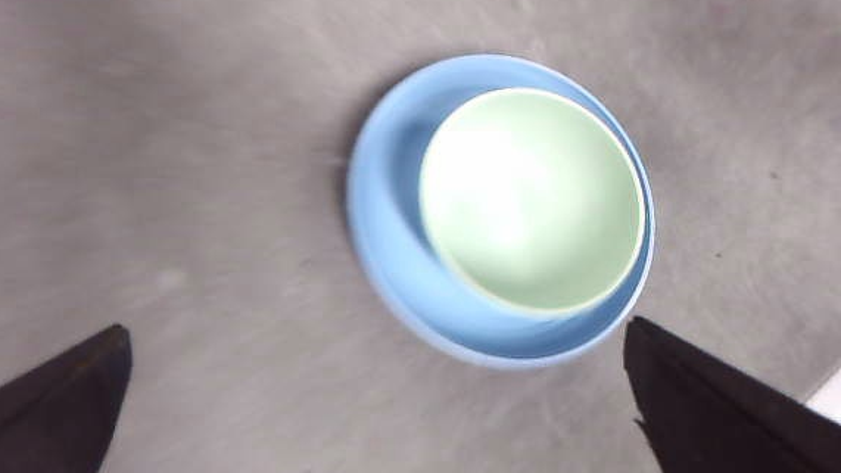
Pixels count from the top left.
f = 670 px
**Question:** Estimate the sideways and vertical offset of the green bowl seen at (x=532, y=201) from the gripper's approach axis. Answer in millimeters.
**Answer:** Right: 100 mm / down: 99 mm

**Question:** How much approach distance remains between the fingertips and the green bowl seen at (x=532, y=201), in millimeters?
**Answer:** About 308 mm

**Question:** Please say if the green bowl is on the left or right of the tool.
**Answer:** Right

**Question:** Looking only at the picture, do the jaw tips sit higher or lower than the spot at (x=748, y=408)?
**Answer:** Higher

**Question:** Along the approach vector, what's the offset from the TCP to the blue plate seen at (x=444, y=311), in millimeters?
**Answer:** About 253 mm

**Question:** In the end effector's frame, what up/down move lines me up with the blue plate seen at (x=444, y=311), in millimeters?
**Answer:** Down: 150 mm

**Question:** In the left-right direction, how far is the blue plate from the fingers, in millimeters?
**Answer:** Right: 38 mm

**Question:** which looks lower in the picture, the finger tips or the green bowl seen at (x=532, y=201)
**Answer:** The finger tips

